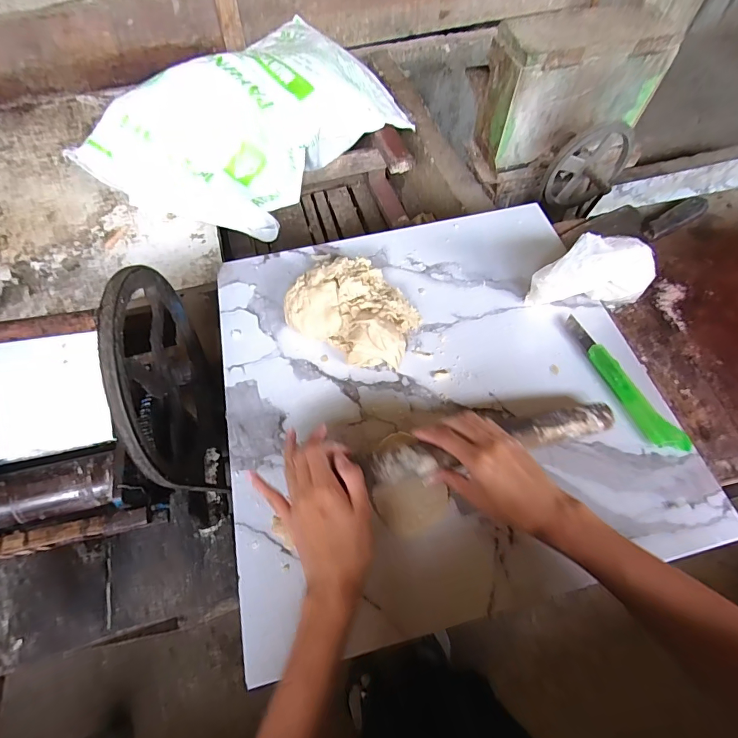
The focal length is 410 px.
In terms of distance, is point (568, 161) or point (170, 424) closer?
point (170, 424)

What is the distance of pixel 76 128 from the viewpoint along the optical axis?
1089 millimetres

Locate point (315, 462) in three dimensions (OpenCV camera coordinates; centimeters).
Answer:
(-4.7, 8.4, 37.4)

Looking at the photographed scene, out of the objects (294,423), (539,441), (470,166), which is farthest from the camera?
(470,166)

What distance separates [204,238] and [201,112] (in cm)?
25.3

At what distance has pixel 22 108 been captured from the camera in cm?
112.4

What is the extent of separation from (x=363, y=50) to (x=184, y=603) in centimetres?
156.6

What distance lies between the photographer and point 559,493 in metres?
0.352

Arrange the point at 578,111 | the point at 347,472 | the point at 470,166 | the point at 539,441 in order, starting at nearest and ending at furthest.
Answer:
the point at 347,472 < the point at 539,441 < the point at 578,111 < the point at 470,166

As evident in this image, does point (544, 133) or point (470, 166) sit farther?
point (470, 166)

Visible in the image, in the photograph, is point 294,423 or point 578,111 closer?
point 294,423

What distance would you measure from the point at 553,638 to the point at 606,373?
90.8 cm

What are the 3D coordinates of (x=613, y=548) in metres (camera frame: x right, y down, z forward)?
(0.192, 0.141, 0.322)

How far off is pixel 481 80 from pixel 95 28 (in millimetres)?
1034

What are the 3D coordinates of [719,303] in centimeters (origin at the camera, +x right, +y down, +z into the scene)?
(47.8, -8.9, 54.5)

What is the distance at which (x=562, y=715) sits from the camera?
983mm

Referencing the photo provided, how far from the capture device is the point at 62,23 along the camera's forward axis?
3.480 feet

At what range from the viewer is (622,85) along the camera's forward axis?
0.825 meters

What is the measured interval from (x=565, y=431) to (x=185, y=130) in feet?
3.010

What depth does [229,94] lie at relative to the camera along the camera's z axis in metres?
0.842

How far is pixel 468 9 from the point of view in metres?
1.358

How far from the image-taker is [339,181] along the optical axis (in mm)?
1207

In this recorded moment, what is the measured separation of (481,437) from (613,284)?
0.297 metres
